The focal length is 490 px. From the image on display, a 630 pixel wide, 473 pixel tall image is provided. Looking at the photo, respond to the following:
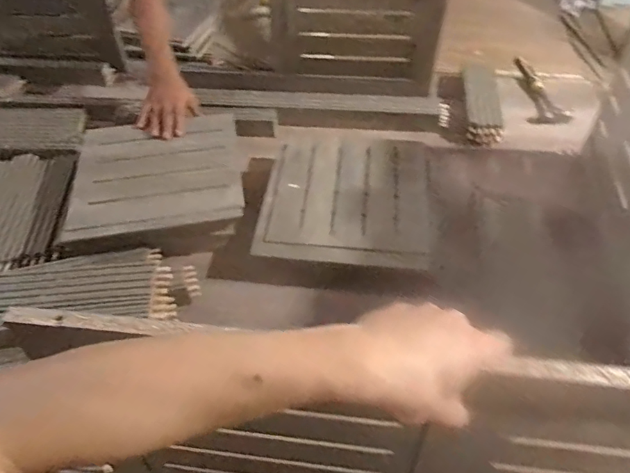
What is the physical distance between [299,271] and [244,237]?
0.132m

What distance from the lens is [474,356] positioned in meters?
0.336

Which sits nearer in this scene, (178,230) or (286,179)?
(178,230)

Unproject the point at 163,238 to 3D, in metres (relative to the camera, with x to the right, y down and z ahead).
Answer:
(-0.276, 0.003, 0.882)

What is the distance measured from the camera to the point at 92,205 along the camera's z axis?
0.882 metres

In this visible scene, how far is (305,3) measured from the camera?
1183 millimetres

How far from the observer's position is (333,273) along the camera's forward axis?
0.893 metres

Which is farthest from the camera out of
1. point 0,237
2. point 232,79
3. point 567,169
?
point 232,79

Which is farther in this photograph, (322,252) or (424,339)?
(322,252)

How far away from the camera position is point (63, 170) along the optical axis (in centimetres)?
98.7

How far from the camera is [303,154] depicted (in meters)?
1.066

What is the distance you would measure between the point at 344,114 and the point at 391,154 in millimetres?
304

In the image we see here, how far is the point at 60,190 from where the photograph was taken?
967mm

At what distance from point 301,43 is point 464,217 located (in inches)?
24.72

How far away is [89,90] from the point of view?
1335 mm

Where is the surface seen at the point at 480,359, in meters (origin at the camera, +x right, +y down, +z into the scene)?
(0.114, 0.085, 0.340)

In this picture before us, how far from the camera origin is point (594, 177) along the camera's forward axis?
1103 mm

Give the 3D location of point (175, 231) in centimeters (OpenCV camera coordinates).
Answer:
(-25.3, -1.0, 87.8)

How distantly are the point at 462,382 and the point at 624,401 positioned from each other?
12.1 cm

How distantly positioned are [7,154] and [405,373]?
109.0cm

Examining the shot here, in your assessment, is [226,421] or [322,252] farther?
[322,252]

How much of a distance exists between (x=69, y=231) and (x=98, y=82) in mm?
662

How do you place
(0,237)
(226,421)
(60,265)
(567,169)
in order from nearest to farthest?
(226,421)
(60,265)
(0,237)
(567,169)
